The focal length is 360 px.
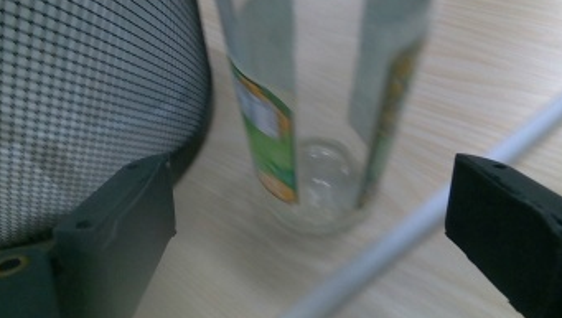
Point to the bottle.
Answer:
[317,76]

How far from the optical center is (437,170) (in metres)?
0.201

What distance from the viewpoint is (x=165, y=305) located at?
174 mm

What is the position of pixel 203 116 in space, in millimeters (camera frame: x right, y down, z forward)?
(-50, -28, 229)

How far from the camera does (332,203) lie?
19.5cm

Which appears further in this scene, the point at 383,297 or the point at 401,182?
the point at 401,182

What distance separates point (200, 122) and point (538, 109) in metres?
0.209

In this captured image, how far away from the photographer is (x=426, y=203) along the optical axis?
0.625ft

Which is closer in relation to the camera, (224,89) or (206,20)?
(224,89)

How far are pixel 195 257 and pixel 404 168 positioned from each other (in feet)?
0.408

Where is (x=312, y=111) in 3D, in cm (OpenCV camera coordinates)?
(2.0, -3.1, 23.0)

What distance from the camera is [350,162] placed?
209 millimetres

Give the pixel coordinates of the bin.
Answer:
(53,76)

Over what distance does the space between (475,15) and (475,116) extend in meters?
0.106

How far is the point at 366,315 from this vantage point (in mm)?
163

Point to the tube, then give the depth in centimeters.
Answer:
[424, 216], 18.7 centimeters

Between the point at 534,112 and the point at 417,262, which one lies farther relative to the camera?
the point at 534,112

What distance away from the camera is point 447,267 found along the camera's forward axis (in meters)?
0.172

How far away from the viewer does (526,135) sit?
208 millimetres

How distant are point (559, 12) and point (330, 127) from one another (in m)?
0.209
